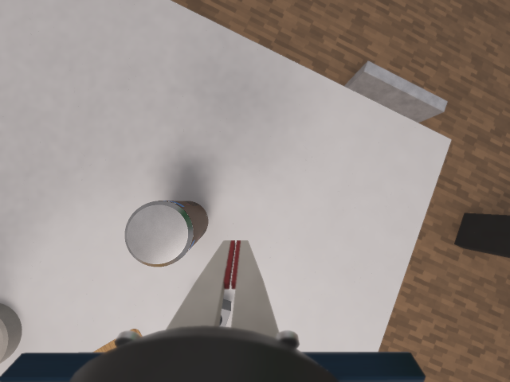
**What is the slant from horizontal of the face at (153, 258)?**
approx. 0 deg

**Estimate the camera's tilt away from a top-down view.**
approx. 6 deg

